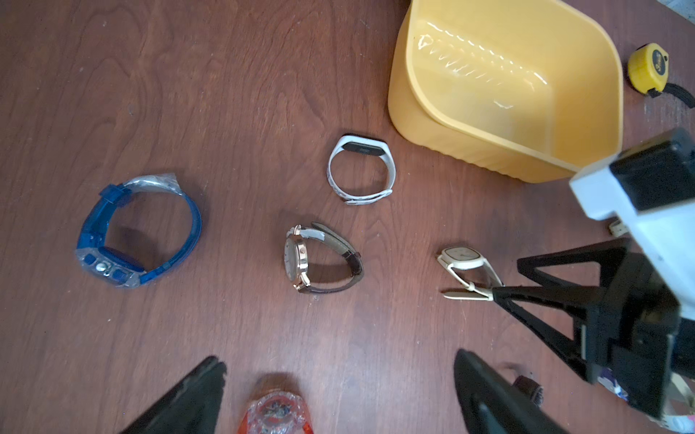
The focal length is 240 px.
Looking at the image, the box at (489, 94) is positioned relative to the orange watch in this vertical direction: up.
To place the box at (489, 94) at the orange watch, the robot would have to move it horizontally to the left in the image.
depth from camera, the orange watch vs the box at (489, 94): closer
